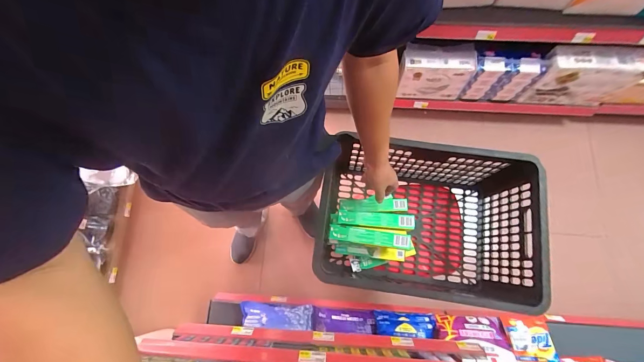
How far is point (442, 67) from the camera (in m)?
1.14
